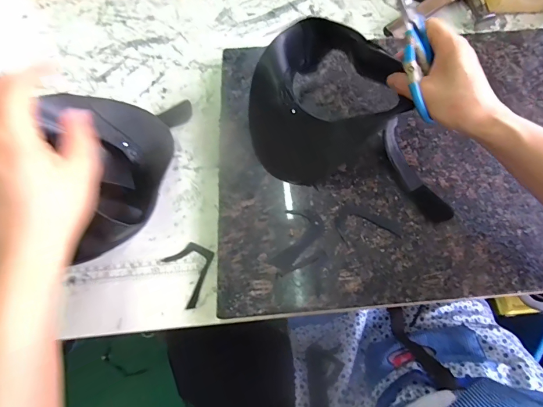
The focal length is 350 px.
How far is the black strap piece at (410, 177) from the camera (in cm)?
40.4
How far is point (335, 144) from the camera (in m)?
0.362
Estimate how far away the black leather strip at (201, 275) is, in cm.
38.9
